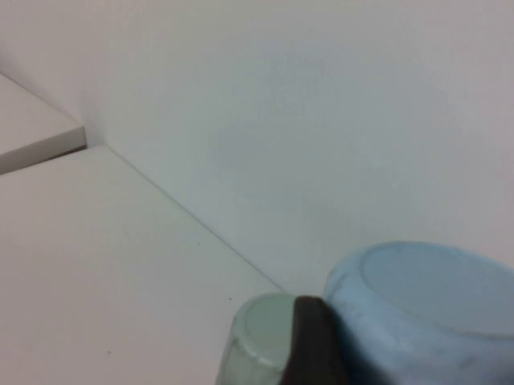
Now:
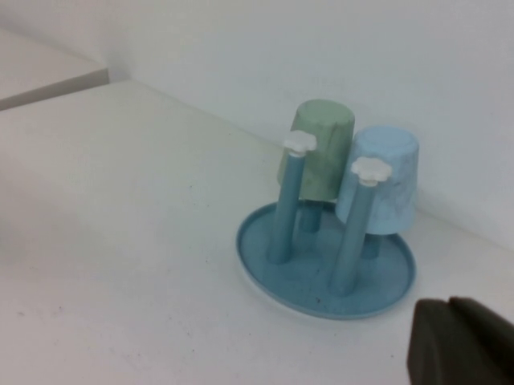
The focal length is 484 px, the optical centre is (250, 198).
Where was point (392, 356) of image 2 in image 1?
out of view
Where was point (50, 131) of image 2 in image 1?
out of view
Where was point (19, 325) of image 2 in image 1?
out of view
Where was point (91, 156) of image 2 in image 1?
out of view
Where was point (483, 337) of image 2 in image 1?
on the gripper
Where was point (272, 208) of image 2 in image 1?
out of view
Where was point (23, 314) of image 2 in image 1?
out of view
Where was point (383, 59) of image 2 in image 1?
[384, 242]
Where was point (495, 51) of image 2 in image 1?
out of view
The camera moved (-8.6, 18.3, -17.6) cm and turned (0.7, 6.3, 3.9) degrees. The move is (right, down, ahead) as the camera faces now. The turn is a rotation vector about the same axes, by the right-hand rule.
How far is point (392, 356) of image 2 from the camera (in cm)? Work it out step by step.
In image 1: out of view, so can't triangulate
Depth by eye ≈ 40.9 cm
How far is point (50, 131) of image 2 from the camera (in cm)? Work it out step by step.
In image 1: out of view, so can't triangulate
Depth by eye ≈ 64.9 cm
